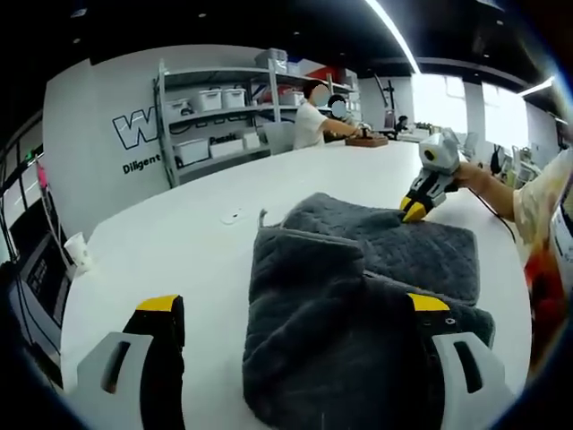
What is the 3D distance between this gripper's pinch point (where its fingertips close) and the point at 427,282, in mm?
159

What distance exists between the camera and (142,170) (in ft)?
5.922

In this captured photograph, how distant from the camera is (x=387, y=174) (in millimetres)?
578

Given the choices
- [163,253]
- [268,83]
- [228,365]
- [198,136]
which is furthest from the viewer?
[268,83]

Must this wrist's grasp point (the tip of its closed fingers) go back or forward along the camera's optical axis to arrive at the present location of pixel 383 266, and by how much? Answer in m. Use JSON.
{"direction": "forward", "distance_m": 0.074}

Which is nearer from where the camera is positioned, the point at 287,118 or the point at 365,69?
the point at 287,118

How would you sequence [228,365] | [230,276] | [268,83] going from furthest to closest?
[268,83]
[230,276]
[228,365]

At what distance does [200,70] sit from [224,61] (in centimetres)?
102.0

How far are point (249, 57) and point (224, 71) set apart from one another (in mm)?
1166

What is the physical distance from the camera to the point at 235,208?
453 millimetres

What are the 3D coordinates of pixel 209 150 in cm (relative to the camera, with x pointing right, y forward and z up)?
(-100.9, 211.7, 79.7)

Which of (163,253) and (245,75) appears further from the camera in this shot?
(245,75)

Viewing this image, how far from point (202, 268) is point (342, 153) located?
95.4cm

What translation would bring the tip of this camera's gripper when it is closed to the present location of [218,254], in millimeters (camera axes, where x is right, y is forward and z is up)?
(-112, 162, -15)

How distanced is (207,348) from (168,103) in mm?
2240

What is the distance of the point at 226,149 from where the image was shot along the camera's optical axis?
7.316ft

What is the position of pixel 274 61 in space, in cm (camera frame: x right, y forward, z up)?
(-23.2, 213.3, 226.1)

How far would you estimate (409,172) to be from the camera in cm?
58.2

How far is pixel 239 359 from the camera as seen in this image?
13.1 centimetres

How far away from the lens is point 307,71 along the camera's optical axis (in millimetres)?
3462

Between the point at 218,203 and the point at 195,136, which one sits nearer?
the point at 218,203

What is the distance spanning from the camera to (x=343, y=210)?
0.339 m

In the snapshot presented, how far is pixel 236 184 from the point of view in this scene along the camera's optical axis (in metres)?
0.659

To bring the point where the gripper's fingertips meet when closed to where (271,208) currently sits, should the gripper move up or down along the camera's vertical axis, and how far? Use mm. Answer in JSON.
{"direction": "up", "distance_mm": 64}

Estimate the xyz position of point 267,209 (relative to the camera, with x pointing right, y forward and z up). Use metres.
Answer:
(-0.051, 0.425, 0.011)

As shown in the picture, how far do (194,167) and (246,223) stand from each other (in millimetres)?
1875

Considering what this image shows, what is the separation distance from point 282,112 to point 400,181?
306.3 centimetres
